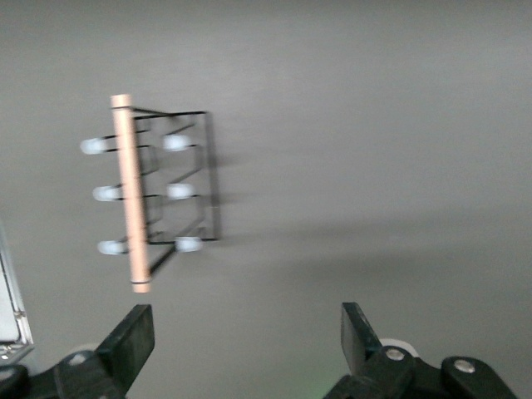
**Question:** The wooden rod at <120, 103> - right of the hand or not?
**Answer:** no

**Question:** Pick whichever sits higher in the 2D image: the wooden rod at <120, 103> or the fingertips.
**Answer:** the wooden rod at <120, 103>

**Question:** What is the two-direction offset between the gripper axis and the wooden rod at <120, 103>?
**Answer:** left: 0.165 m; up: 0.161 m

